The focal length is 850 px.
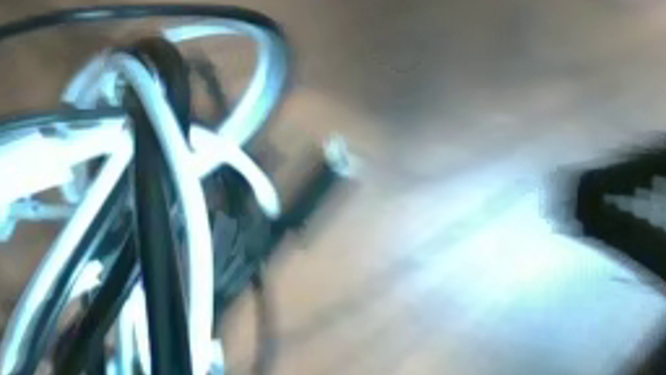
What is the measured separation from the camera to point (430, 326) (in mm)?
341

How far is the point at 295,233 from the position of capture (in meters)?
0.289

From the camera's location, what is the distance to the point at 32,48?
219 millimetres

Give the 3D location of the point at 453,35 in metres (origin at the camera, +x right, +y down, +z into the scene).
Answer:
(0.047, -0.061, 0.359)

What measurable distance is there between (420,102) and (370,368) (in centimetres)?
10.4

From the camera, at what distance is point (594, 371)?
434 millimetres

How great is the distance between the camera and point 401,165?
331 mm

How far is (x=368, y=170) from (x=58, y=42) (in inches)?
5.17

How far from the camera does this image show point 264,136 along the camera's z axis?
0.918ft

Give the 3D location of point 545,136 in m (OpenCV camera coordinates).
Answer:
(0.094, -0.023, 0.407)

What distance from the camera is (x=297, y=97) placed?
29.2 cm

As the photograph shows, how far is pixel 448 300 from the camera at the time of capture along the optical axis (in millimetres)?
350

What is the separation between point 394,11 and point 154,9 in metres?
0.115

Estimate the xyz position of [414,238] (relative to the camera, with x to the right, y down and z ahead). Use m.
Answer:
(0.030, 0.020, 0.335)

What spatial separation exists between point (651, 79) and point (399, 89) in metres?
0.213

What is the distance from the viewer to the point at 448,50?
356 millimetres
